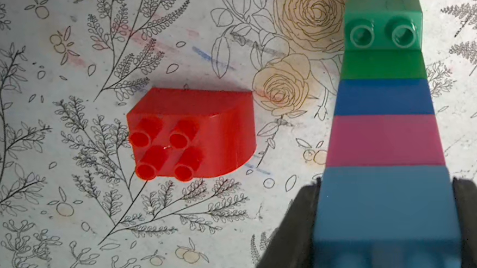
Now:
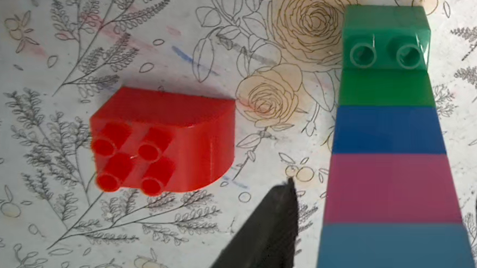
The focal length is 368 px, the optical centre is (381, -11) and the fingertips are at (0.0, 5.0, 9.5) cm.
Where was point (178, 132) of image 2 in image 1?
[203, 121]
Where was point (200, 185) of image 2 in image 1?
[227, 170]
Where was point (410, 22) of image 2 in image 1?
[402, 6]
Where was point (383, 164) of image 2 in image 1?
[379, 126]
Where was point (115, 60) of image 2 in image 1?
[145, 64]
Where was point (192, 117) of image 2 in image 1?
[215, 109]
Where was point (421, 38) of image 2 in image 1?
[414, 19]
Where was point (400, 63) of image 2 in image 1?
[396, 43]
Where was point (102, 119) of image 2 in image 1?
[137, 114]
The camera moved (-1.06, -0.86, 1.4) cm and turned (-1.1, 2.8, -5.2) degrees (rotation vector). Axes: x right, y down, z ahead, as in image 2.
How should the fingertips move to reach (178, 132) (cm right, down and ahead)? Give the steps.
Same point in image 1: (203, 121)
Lens distortion: small
Without the rotation = (203, 121) rotated by (1.1, -2.8, 5.2) degrees = (170, 99)
Disparity in y = 99 - 132 = -33 px
Pixels from centre = 99 - (-11) = 110 px
Depth = (focal length · move down - pixels from centre · move ahead) / disparity = (368 · (-0.86) - 110 · 1.4) / (-33) = (-316.48 - 154) / (-33) = -470.48 / (-33) = 14.3 cm
Right of the camera ≈ -8.0 cm
Down from the camera ≈ 5.2 cm
Offset = (right, down, depth) - fingertips = (-8.0, 5.2, 14.3) - (0.0, 5.0, 9.5) = (-8.0, 0.2, 4.8) cm
Between the fingers? no
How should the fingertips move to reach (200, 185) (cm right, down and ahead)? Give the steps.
Same point in image 1: (227, 170)
Lens distortion: small
Without the rotation = (227, 170) rotated by (1.1, -2.8, 5.2) degrees = (191, 150)
Disparity in y = 150 - 185 = -35 px
Pixels from centre = 150 - (-11) = 161 px
Depth = (focal length · move down - pixels from centre · move ahead) / disparity = (368 · (-0.86) - 161 · 1.4) / (-35) = (-316.48 - 225.4) / (-35) = -541.88 / (-35) = 15.5 cm
Right of the camera ≈ -7.6 cm
Down from the camera ≈ 7.7 cm
Offset = (right, down, depth) - fingertips = (-7.6, 7.7, 15.5) - (0.0, 5.0, 9.5) = (-7.6, 2.7, 6.0) cm
Between the fingers? no
